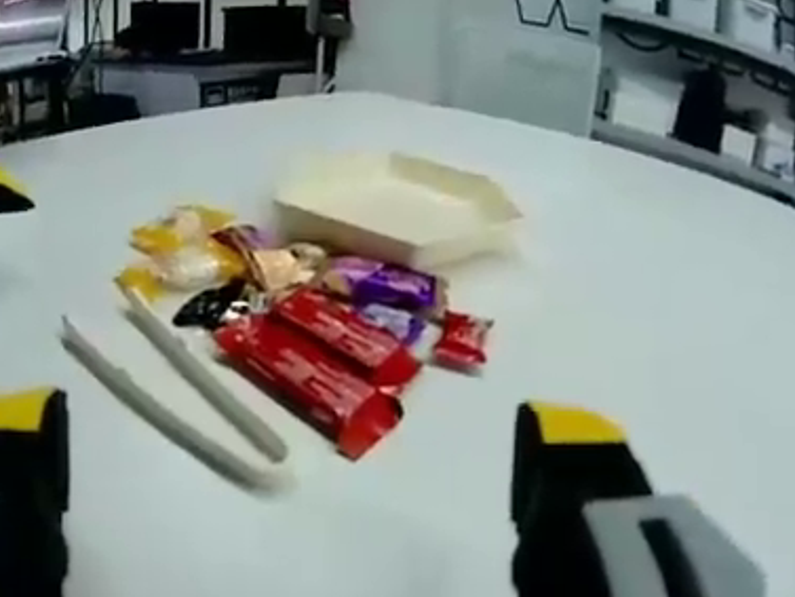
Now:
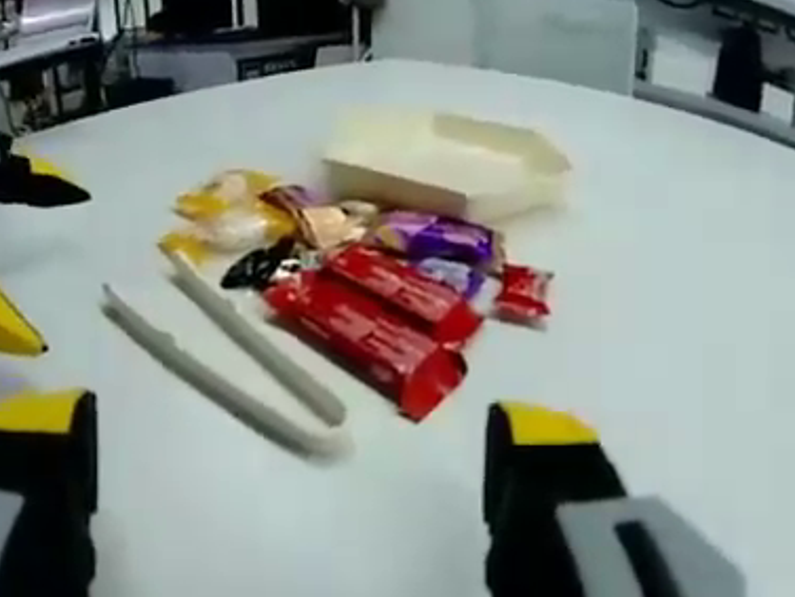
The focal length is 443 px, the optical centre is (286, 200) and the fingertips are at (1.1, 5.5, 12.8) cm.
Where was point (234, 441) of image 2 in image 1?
[184, 472]
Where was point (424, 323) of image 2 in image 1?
[364, 369]
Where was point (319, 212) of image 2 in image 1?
[269, 254]
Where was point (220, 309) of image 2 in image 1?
[171, 346]
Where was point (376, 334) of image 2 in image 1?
[317, 377]
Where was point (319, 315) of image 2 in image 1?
[265, 357]
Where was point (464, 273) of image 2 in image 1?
[406, 320]
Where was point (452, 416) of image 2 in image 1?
[388, 456]
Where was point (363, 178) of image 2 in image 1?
[313, 222]
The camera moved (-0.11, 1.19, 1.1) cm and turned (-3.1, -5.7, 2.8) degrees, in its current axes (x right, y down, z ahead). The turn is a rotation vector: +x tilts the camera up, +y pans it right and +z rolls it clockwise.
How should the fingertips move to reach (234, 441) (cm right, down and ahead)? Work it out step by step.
In image 1: (184, 472)
Lens distortion: too large to triangulate
Depth by eye ~ 14.2 cm
Right of the camera ~ -1.9 cm
Down from the camera ~ 8.7 cm
From the fingertips = (right, down, depth) - fingertips = (-1.9, 8.7, 14.2) - (1.1, 5.5, 12.8) = (-3.0, 3.2, 1.4) cm
Would closing now pinch that exact spot? no
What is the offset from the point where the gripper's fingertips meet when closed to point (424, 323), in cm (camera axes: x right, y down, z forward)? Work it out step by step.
In image 1: (364, 369)
Lens distortion: too large to triangulate
Depth by eye ~ 17.9 cm
Right of the camera ~ 5.9 cm
Down from the camera ~ 5.3 cm
From the fingertips = (right, down, depth) - fingertips = (5.9, 5.3, 17.9) - (1.1, 5.5, 12.8) = (4.8, -0.2, 5.1) cm
Would closing now pinch that exact spot? no
